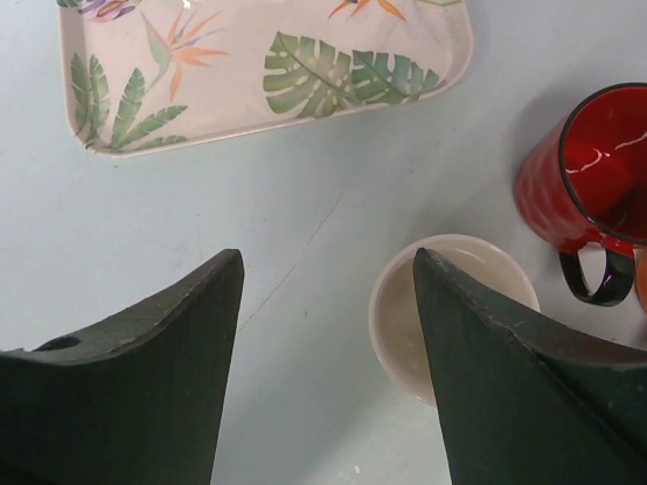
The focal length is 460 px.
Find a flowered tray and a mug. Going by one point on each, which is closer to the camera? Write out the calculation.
Flowered tray: at (207, 32), depth ≈ 35.6 cm
Mug: at (610, 180), depth ≈ 31.1 cm
Depths: 31.1 < 35.6
Closer to the camera: mug
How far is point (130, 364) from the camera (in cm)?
6.6
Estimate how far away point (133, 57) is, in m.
0.357
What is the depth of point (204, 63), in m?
0.352
